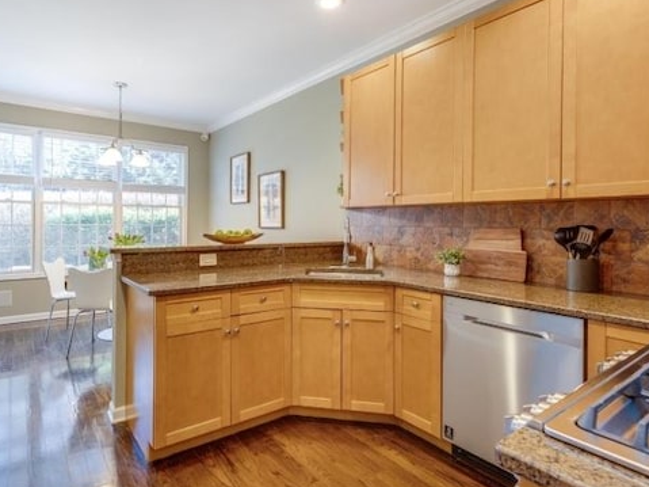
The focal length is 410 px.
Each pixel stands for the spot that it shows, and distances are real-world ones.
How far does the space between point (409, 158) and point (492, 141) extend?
0.52m

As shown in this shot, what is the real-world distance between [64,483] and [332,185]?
2825 millimetres

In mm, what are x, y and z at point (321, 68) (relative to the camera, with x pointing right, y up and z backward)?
(-36, 1625, -3747)

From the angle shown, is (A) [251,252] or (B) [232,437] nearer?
(B) [232,437]

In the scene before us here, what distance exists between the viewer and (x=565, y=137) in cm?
202

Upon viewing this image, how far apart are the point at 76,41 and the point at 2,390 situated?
106 inches

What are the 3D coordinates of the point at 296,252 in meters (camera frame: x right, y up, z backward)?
(-0.23, -0.07, -3.19)

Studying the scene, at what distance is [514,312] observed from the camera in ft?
6.36

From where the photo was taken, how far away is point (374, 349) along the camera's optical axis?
2492 mm

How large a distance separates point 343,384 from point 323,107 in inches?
99.0

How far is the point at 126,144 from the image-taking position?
5210 millimetres

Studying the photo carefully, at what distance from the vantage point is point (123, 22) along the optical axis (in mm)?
2772

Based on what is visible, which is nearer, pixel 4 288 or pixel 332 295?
pixel 332 295

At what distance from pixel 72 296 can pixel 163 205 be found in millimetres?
2024

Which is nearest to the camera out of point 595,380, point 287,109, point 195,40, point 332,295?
point 595,380

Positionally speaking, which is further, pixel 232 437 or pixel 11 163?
pixel 11 163

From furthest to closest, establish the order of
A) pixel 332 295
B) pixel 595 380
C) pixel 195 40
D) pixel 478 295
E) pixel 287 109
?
pixel 287 109 > pixel 195 40 > pixel 332 295 > pixel 478 295 > pixel 595 380

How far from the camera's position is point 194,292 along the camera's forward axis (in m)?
2.10

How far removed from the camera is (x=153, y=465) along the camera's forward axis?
6.69 ft

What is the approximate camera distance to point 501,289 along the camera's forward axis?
86.8 inches

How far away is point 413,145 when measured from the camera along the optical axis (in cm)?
263

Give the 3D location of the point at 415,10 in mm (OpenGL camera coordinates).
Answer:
(604, 1582, -2785)

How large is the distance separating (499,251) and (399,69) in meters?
1.31
